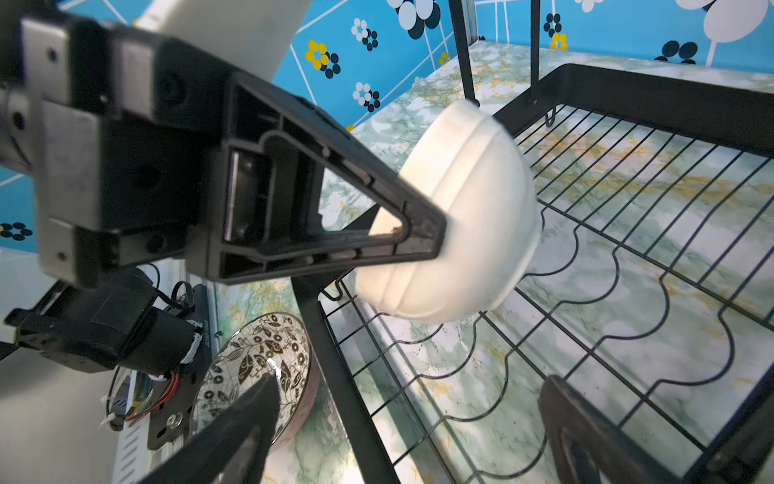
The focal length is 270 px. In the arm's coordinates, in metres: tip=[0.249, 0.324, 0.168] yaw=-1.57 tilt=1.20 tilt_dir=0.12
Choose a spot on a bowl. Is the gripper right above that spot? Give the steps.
Bowl: at (460, 218)
Where the gripper would land: (460, 446)
Error right in the image ≈ 0.030 m
Error up in the image ≈ 0.049 m
Image right, in the arm's axes = (cos(yaw), sin(yaw)) = (cos(-1.57), sin(-1.57)) = (0.001, -1.000)
Image up, in the arm's axes = (-sin(yaw), cos(yaw)) = (1.000, 0.001)
Move = error right * image right + error up * image up = 0.030 * (0.001, -1.000) + 0.049 * (1.000, 0.001) = (0.049, -0.030) m
Goal = tip + move = (0.249, 0.324) + (0.049, -0.030) = (0.298, 0.294) m
Length of the move = sqrt(0.049^2 + (-0.030)^2) = 0.057 m
Lined up (within 0.02 m)? 0.057 >= 0.02, so no
